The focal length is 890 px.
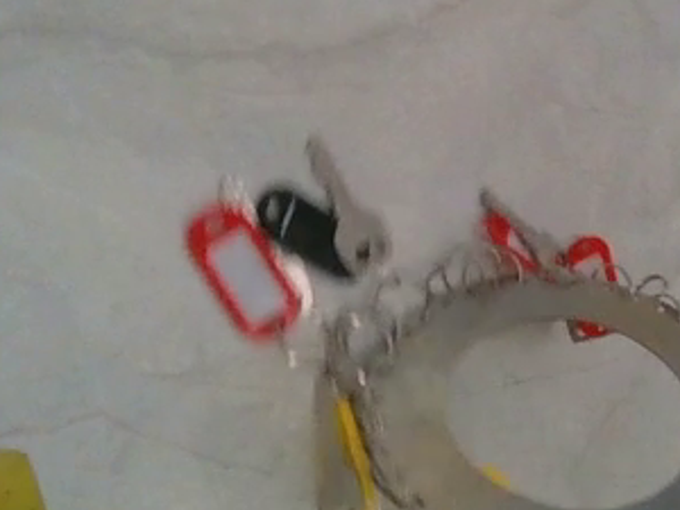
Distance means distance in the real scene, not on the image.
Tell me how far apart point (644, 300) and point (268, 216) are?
5.73 inches

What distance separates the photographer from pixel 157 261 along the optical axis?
296 millimetres

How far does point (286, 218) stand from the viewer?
1.050 feet

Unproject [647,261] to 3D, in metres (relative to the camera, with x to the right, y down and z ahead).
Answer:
(0.148, 0.004, 0.418)

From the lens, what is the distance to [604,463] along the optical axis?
1.271 feet

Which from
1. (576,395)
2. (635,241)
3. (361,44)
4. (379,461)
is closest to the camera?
(379,461)

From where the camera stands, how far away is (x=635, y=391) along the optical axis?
0.40m

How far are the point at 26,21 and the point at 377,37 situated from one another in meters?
0.13

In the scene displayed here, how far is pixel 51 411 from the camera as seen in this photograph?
27.6 cm

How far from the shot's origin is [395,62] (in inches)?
13.88

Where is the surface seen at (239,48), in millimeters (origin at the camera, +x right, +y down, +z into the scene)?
(-35, -73, 318)

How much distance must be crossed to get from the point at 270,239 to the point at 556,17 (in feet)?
0.61

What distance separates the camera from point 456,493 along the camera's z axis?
30.2 cm

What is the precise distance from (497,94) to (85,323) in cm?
19.4

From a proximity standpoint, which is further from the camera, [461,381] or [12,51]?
[461,381]

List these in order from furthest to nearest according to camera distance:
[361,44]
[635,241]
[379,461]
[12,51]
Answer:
[635,241], [361,44], [379,461], [12,51]

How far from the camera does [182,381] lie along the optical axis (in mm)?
296

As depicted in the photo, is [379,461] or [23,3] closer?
[23,3]

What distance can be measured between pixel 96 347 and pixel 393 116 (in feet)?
0.46

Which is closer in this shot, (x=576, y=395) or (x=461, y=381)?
(x=461, y=381)

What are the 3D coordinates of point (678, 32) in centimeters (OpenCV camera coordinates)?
(18.4, -12.0, 45.5)

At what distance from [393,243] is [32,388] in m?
0.13

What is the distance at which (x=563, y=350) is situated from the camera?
382mm
